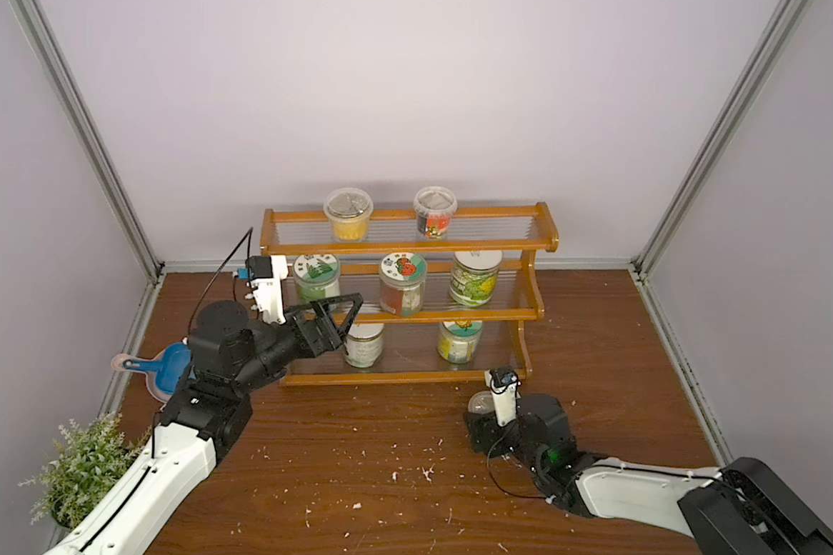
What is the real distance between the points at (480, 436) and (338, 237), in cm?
40.4
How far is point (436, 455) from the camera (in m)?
0.932
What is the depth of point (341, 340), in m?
0.654
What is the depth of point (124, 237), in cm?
116.3
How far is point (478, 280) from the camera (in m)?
0.901
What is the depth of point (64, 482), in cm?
73.7
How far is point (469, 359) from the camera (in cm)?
103.4
